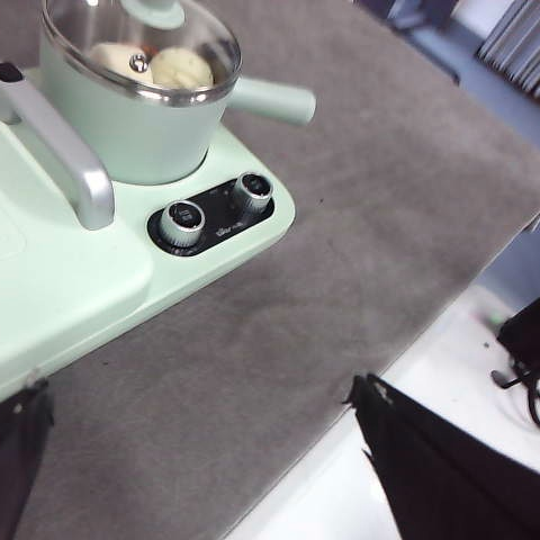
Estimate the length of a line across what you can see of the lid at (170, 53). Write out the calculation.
Physical size ~ 14.0 cm
Edges: (62, 53), (240, 53)
Size in pixels = 240 - 62 = 178 px
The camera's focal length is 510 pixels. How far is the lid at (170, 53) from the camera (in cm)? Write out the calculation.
Depth = focal length * physical size / size in pixels = 510 * 14.0 / 178 = 40.1 cm
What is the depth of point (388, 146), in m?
0.70
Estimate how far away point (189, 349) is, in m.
0.41
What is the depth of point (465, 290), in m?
0.57
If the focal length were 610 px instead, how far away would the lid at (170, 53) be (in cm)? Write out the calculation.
Depth = focal length * physical size / size in pixels = 610 * 14.0 / 178 = 48.0 cm
